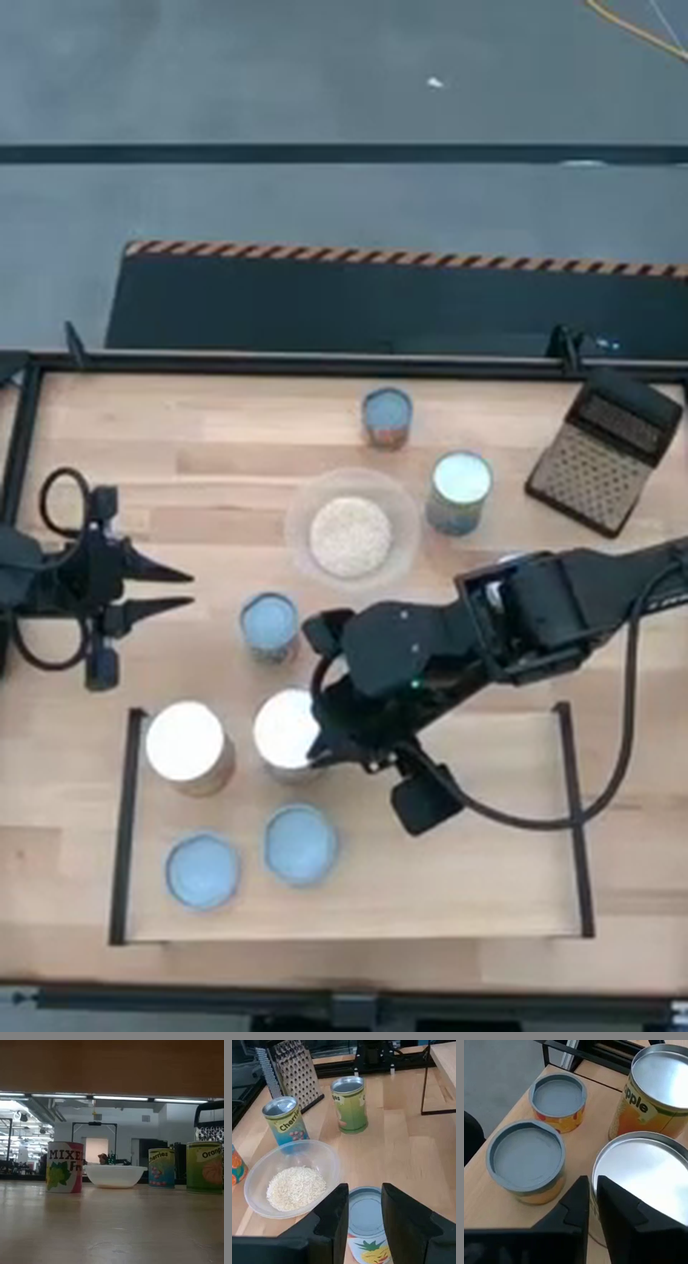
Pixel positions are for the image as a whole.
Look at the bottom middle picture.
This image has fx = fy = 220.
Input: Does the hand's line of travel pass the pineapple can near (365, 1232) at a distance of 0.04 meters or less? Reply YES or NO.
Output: NO.
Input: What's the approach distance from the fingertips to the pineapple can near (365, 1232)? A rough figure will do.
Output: 9 centimeters along the approach axis.
